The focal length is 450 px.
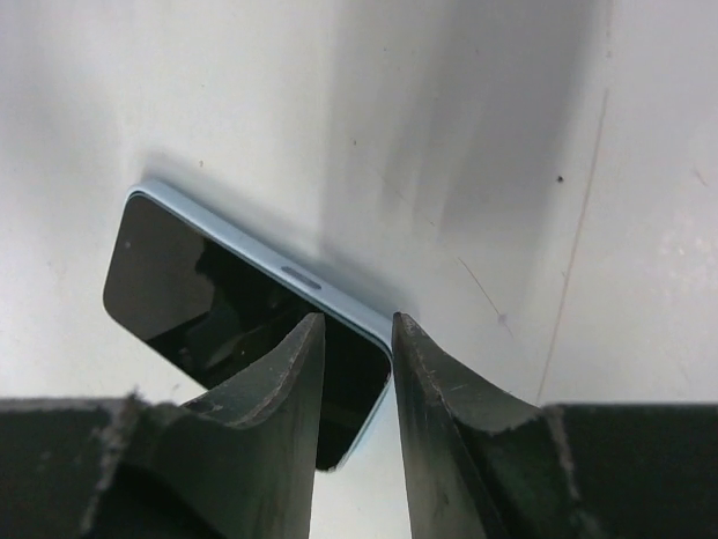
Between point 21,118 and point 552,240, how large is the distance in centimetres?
27.8

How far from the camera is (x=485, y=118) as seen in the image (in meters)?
0.146

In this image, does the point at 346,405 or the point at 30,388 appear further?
the point at 30,388

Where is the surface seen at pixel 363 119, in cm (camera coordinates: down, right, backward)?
(-5.4, 0.1, -16.4)

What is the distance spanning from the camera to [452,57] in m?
0.145

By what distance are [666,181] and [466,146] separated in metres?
0.060

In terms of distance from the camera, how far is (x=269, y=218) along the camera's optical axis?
0.639 ft

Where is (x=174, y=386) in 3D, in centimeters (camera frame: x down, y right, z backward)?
(6.7, -10.7, -26.0)

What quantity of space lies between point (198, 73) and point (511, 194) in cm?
13.6

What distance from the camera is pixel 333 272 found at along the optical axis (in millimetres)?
190

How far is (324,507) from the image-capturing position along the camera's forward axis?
0.237 metres

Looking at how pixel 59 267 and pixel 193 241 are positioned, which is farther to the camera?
pixel 59 267

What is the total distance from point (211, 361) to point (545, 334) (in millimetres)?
151

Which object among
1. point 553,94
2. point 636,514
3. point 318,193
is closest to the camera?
point 636,514

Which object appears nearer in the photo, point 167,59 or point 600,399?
point 600,399

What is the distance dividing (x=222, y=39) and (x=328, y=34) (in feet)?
0.158

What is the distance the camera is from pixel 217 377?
0.218 metres

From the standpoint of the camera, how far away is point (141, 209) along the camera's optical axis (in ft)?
0.682

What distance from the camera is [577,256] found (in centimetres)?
14.7

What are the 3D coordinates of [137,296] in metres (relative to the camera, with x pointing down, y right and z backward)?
(0.013, -0.112, -0.227)

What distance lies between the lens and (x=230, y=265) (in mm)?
196

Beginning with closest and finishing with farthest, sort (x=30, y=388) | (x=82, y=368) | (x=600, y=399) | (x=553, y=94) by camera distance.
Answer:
(x=553, y=94) → (x=600, y=399) → (x=82, y=368) → (x=30, y=388)

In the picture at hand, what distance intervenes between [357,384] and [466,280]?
0.064 m
